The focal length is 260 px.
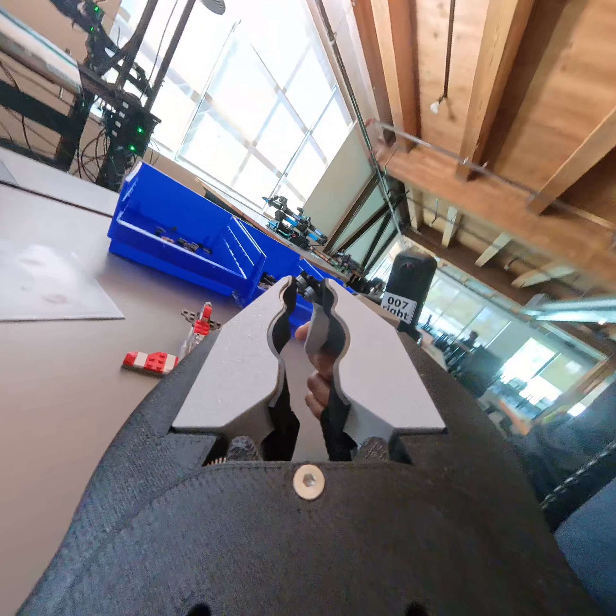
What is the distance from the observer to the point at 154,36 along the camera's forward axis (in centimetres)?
199.5

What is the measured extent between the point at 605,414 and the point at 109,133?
1.781 m

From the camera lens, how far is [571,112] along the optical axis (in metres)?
2.693

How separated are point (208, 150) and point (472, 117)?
10.472ft

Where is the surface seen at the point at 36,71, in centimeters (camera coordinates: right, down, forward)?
(-95.9, -83.5, 91.4)

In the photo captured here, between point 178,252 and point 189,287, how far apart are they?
0.196 ft

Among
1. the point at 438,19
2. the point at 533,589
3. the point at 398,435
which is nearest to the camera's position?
the point at 533,589

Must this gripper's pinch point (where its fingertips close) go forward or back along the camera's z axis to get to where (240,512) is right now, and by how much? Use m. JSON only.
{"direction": "back", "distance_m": 0.106}

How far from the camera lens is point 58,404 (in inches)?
6.68

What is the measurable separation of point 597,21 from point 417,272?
3449 mm

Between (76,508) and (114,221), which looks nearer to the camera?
(76,508)

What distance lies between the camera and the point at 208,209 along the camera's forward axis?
628 mm

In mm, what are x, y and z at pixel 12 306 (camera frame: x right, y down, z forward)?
(-237, -1, 207)

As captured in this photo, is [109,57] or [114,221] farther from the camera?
[109,57]

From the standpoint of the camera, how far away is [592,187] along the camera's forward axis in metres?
3.331

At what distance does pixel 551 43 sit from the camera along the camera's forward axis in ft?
7.478

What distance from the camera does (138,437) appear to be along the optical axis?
6.2cm

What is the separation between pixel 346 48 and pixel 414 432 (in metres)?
4.584

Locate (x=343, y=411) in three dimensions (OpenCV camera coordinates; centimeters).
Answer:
(1.0, 2.9, 7.1)

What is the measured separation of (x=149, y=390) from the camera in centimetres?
21.8

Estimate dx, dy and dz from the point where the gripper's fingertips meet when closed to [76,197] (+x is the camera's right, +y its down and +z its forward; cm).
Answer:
(-40.5, -17.6, 29.8)

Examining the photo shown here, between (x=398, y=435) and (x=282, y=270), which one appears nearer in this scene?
(x=398, y=435)

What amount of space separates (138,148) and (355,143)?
4.355 metres

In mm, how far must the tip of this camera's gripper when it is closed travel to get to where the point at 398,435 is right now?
104

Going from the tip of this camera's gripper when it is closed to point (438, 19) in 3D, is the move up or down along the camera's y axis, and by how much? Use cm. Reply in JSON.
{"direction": "up", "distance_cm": 300.4}

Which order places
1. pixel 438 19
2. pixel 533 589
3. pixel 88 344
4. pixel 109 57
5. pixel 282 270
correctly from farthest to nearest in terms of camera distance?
pixel 438 19
pixel 109 57
pixel 282 270
pixel 88 344
pixel 533 589

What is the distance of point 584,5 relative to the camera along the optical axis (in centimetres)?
194.3
